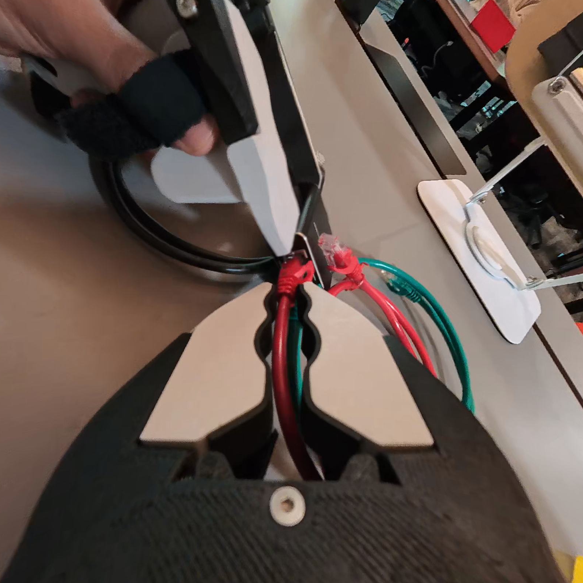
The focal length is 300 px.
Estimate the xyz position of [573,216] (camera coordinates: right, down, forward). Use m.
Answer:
(1.254, -0.327, 1.339)

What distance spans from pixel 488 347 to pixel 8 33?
39.9 cm

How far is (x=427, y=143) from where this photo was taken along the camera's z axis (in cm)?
46.3

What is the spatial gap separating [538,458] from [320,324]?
32.0cm

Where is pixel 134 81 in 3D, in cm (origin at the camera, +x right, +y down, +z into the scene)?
(-5.4, -7.2, 10.4)

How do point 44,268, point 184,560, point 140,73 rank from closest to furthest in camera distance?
1. point 184,560
2. point 140,73
3. point 44,268

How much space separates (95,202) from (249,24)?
114 mm

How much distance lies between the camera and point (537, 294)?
457mm

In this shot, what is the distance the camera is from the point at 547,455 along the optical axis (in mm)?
286

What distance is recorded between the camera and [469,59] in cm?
143.4

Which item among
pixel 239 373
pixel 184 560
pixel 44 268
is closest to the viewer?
pixel 184 560

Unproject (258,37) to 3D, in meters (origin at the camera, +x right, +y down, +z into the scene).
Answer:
(-0.016, -0.124, 0.150)

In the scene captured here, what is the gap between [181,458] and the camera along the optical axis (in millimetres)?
60

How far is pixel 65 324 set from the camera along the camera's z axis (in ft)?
0.414

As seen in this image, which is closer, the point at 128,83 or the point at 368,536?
the point at 368,536

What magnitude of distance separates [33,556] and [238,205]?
0.191 metres

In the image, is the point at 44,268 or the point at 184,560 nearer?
the point at 184,560

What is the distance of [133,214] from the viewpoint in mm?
161

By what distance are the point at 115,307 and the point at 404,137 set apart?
432 millimetres

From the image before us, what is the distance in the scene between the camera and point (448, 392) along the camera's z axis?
0.077 m

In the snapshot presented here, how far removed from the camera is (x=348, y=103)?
369 millimetres

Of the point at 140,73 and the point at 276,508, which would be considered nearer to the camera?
the point at 276,508

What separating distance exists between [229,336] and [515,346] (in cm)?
38.2
